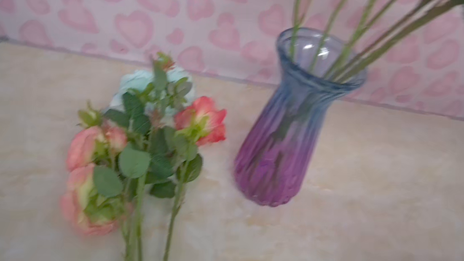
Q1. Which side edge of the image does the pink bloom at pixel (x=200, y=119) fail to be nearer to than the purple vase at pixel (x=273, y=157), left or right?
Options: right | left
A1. right

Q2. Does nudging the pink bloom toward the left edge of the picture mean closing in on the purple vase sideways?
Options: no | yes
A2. no

